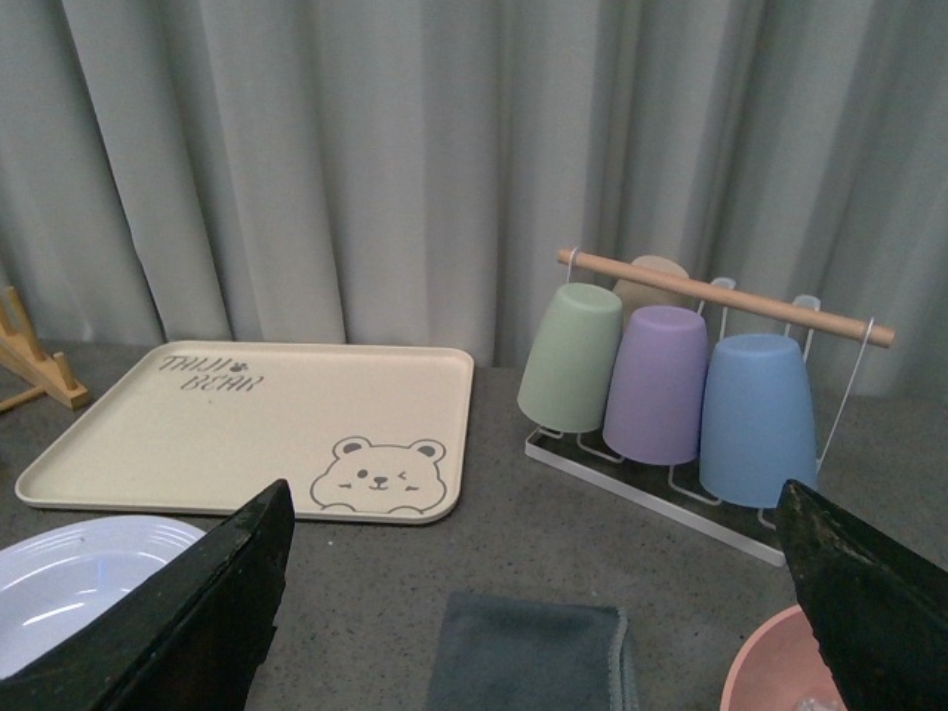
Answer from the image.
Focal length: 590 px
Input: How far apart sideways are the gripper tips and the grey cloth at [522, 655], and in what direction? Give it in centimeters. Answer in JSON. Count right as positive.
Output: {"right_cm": 2.1}
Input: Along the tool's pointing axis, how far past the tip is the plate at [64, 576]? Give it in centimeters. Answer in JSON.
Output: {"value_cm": 19.9}
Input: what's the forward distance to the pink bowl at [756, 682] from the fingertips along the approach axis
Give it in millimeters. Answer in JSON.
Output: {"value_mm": 90}
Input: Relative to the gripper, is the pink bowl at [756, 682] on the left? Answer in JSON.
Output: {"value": false}
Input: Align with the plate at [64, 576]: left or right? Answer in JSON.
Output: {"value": "left"}
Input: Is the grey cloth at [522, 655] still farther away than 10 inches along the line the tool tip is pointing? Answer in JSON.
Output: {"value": false}
